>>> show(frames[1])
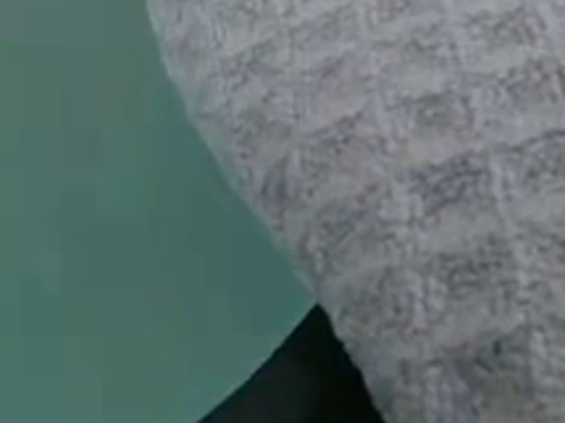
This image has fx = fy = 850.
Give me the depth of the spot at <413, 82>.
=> The camera is 73 millimeters from the spot at <413, 82>.
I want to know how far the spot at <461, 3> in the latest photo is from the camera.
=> I'd say 75 millimeters.
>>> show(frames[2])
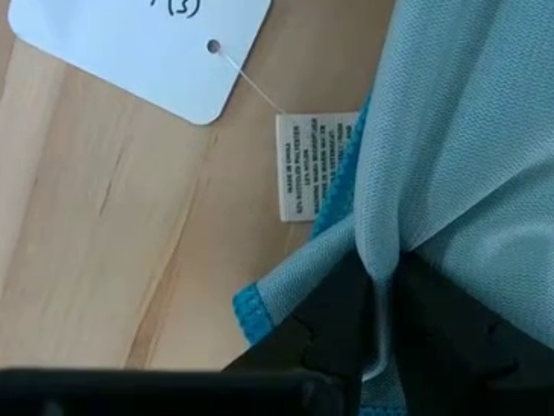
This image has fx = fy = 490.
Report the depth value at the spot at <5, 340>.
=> Its depth is about 111 millimeters.
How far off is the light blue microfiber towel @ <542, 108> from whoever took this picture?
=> It's roughly 87 millimeters from the lens.
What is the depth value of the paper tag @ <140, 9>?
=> 99 millimeters, roughly.
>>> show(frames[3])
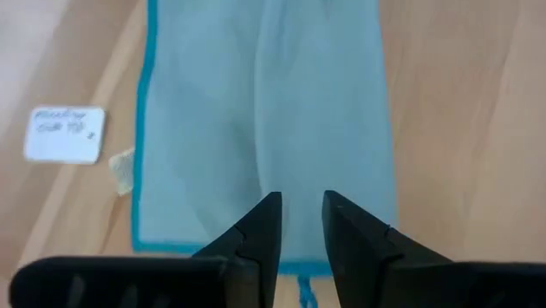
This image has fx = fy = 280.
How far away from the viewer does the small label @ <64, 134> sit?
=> The small label @ <64, 134> sits about 177 millimeters away.
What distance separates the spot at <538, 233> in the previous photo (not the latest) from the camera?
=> 90 millimeters.
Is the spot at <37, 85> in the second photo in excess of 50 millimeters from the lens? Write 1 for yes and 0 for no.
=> 1
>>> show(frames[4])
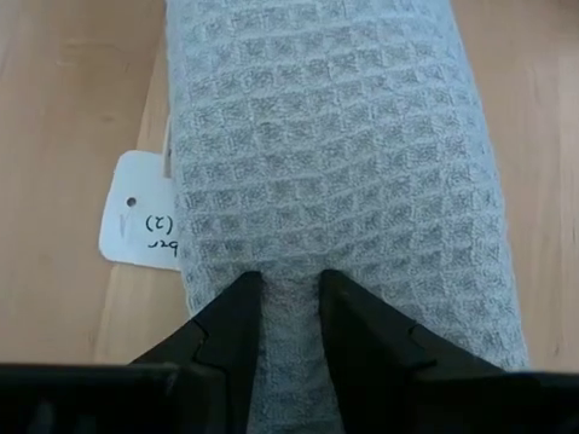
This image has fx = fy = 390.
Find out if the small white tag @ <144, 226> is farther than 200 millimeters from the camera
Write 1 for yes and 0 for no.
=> 0
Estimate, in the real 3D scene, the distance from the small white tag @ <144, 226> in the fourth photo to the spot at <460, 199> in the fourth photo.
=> They're about 83 millimeters apart.
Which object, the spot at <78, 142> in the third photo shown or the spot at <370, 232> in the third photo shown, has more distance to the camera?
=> The spot at <78, 142> in the third photo shown is the more distant one.
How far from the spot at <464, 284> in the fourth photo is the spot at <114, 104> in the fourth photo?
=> Roughly 106 millimeters.
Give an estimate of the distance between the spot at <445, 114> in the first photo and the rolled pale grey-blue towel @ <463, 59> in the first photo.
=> ~6 millimeters
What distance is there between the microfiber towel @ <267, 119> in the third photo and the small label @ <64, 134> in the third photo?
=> About 129 millimeters apart.
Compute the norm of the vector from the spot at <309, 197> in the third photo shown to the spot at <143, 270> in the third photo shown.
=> Best guess: 127 millimeters.
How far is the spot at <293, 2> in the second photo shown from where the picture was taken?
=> About 97 millimeters from the camera.
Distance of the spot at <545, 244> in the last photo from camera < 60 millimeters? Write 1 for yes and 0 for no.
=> 0
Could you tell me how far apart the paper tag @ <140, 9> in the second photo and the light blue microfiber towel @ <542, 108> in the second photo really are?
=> Straight line: 80 millimeters.
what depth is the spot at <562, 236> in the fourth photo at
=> It's about 124 millimeters away.
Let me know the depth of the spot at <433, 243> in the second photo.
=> Depth: 97 millimeters.
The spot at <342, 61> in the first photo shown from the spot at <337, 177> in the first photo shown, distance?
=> Looks like 11 millimeters.
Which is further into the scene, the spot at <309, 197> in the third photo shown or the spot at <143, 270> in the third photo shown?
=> The spot at <309, 197> in the third photo shown.
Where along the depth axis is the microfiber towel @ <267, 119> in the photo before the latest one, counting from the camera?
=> The camera is 165 millimeters from the microfiber towel @ <267, 119> in the photo before the latest one.
